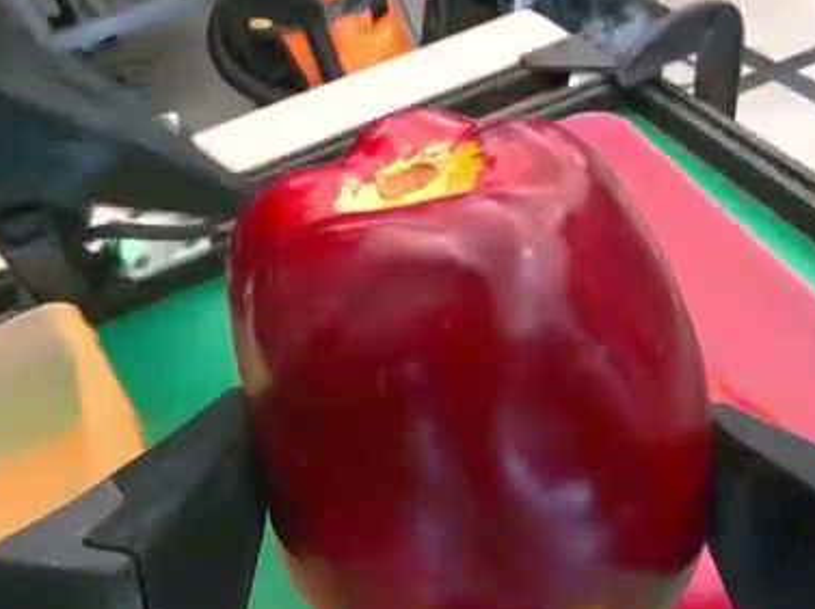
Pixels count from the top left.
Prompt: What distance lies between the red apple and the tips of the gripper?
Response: The gap is 0.04 meters.

